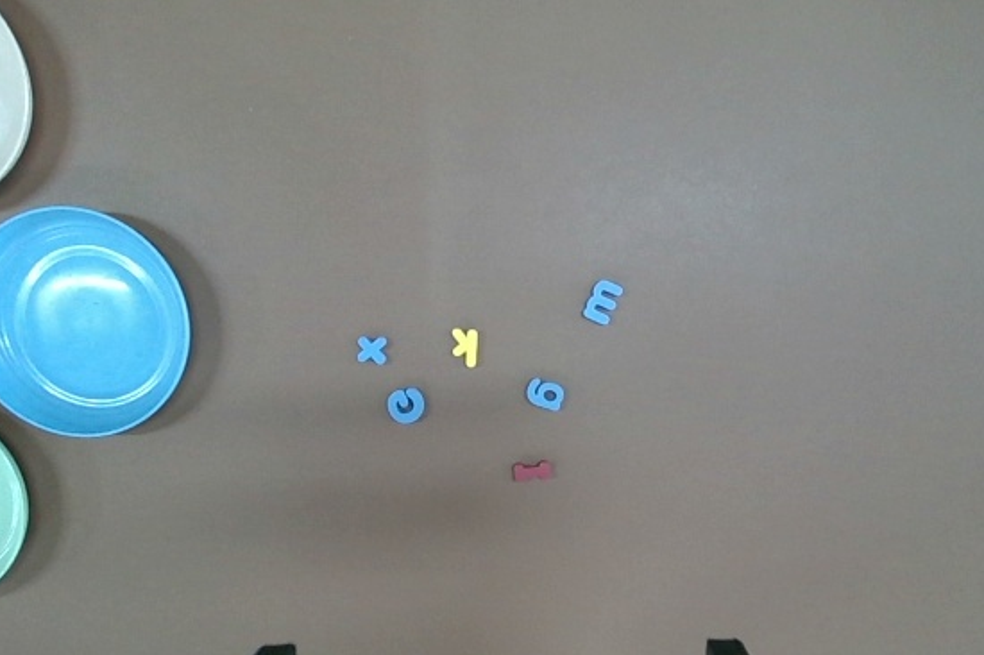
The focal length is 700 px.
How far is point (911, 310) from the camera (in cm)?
61.5
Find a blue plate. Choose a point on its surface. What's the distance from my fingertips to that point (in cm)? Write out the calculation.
Where the fingertips would meet: at (502, 654), depth ≈ 16.4 cm
Blue plate: at (81, 317), depth ≈ 61.0 cm
Ahead = object depth - fingertip depth = 61.0 - 16.4 = 44.6 cm
Right of the fingertips ≈ -40.4 cm
Down from the fingertips ≈ -13.5 cm
Distance = √(ahead² + right² + down²) = √(44.6² + (-40.4)² + (-13.5)²) = 61.7 cm
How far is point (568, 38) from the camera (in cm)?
57.8
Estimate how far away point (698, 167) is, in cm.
59.5
